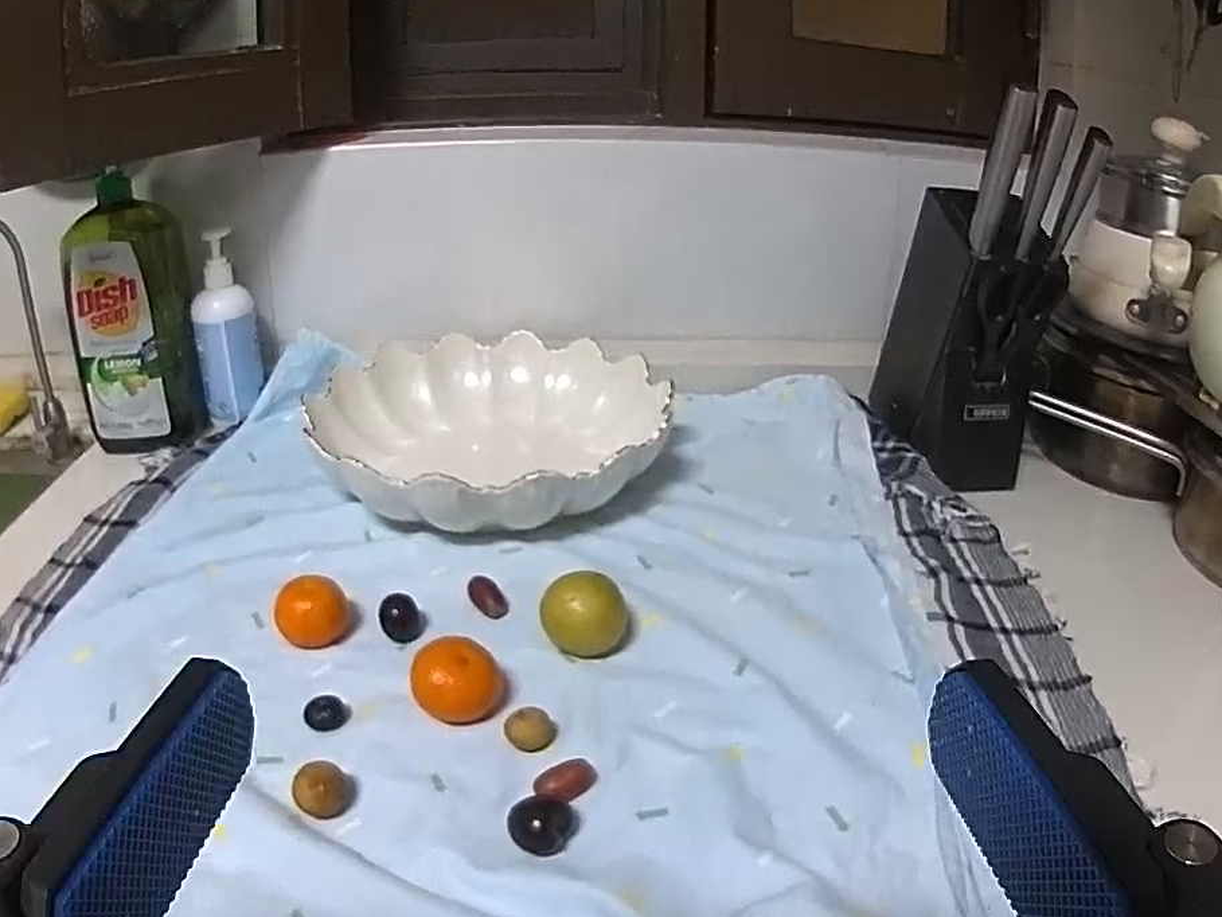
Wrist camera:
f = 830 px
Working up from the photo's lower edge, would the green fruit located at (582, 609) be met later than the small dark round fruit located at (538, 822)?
yes
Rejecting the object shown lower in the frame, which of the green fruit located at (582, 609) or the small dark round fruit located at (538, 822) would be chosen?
the green fruit
